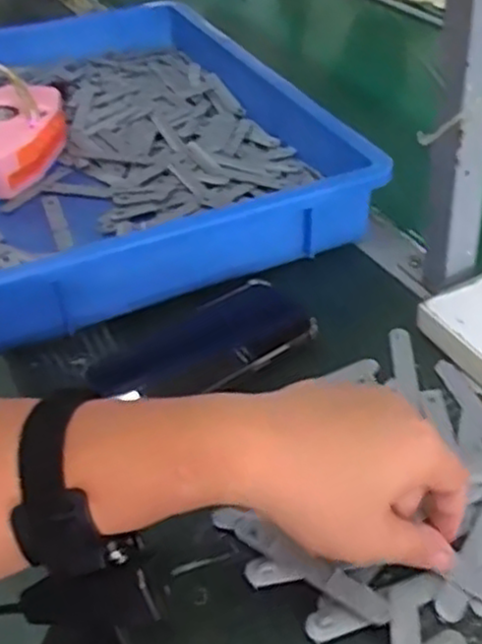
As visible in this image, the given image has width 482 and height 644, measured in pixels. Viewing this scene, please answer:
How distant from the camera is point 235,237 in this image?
1.900 ft

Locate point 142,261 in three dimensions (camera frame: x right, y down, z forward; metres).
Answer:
(-0.073, -0.048, 0.559)

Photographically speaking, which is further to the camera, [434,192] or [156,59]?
[156,59]

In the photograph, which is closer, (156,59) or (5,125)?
(5,125)

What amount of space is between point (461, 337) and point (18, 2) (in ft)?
3.968

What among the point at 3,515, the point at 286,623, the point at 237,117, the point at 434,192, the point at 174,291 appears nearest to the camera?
the point at 3,515

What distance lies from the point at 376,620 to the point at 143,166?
0.508m

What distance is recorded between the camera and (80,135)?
80.4cm

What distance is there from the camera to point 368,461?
0.358m

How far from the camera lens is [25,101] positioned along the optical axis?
0.752m

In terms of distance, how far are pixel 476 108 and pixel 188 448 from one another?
300 millimetres

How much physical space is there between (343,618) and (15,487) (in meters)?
0.180

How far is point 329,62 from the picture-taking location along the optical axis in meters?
1.743

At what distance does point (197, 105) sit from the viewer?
0.850 meters

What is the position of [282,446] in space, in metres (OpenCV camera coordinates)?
(0.021, 0.058, 0.356)

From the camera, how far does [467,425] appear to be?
0.482 meters

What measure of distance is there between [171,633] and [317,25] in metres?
1.523

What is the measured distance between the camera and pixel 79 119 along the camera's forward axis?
2.706ft

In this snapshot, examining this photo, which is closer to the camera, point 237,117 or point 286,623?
point 286,623

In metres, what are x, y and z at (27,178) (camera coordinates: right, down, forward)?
(-0.209, -0.143, 0.732)

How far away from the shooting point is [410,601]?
0.399 m

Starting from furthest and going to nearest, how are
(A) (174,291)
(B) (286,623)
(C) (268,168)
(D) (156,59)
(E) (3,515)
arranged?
(D) (156,59), (C) (268,168), (A) (174,291), (B) (286,623), (E) (3,515)

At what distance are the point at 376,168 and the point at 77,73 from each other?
49.3 cm
